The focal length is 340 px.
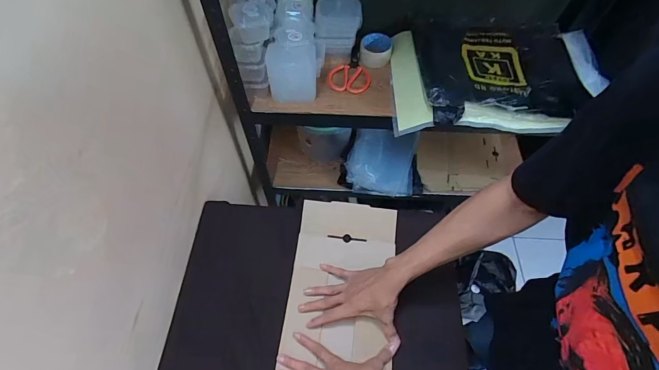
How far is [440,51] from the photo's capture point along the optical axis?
0.960m

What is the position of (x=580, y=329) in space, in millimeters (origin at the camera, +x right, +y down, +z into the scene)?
(233, 134, 312)

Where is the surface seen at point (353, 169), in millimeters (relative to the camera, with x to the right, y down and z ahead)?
(77, -50, 1075)

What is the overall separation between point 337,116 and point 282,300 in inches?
17.76

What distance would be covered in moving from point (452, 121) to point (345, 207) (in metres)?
0.292

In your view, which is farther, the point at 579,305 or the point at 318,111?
the point at 318,111

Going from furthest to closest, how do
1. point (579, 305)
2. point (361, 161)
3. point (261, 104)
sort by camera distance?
point (361, 161) → point (261, 104) → point (579, 305)

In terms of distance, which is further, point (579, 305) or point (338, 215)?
point (338, 215)

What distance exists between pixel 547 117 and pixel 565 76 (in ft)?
0.524

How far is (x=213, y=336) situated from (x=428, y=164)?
0.806 metres

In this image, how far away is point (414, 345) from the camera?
3.224ft

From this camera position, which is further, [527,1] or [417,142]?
[417,142]

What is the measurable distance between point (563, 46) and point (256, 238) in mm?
925

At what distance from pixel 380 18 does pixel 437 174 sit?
50.6 cm

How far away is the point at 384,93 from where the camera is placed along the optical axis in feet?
2.813

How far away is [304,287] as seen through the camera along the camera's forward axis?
661mm

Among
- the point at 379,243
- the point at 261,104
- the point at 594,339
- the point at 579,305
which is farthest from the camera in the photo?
the point at 261,104

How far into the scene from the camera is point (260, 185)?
112.9cm

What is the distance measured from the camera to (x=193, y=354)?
0.688m

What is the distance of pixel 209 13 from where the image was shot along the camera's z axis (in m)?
0.614

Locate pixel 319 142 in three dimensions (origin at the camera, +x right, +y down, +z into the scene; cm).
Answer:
(-3.3, -13.8, 110.4)

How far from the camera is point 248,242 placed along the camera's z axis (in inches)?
30.40

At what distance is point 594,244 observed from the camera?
360mm
